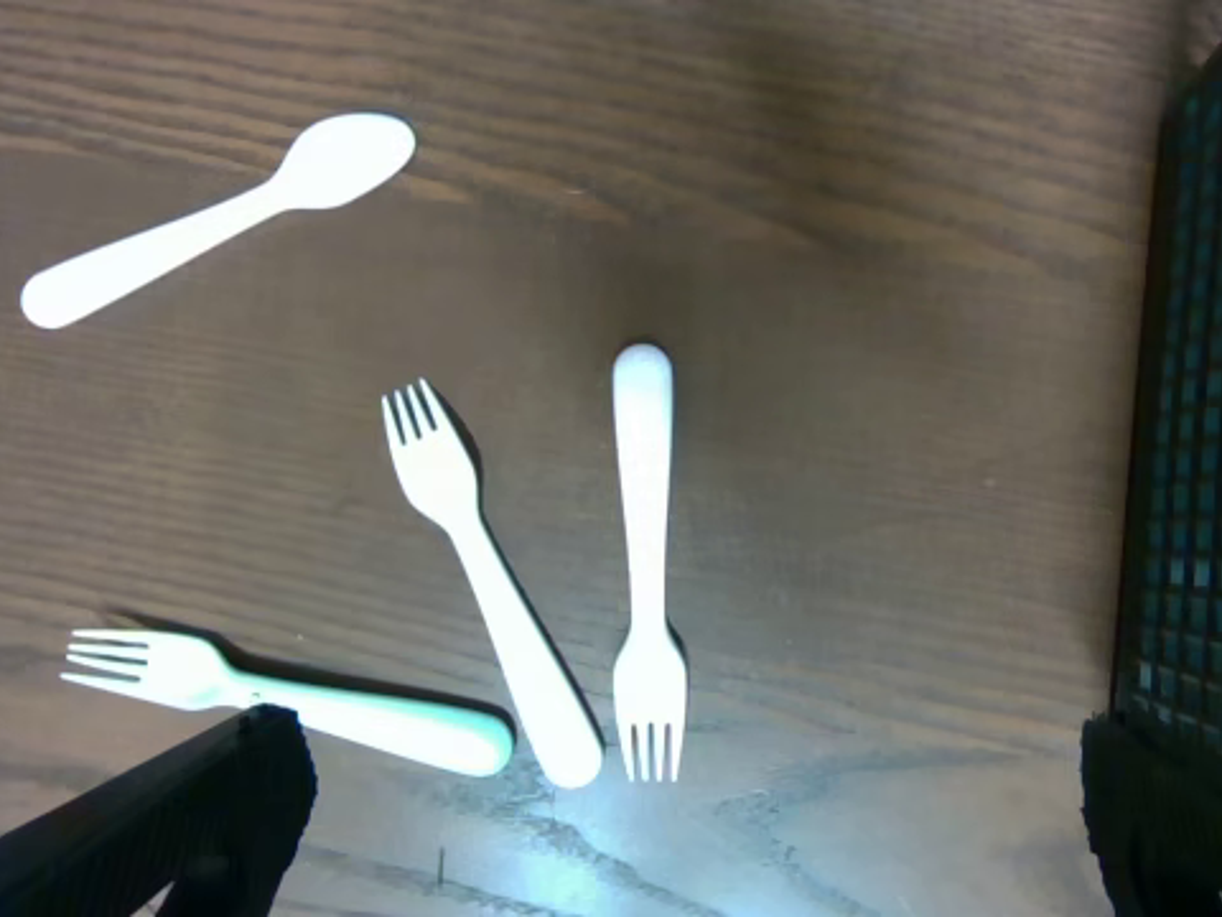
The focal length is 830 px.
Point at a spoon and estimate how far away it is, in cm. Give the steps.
Pixel: (352, 151)
Edge pixels: (26, 316), (406, 125)
Size in pixels = √((406 − 26)² + (316 − 125)²) = 425 px
Actual size ≈ 16.2 cm
Distance from the camera = focal length × actual size / size in pixels = 830 × 16.2 / 425 = 31.6 cm
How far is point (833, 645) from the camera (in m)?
0.306
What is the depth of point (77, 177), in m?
0.318
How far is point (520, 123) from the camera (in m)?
0.322
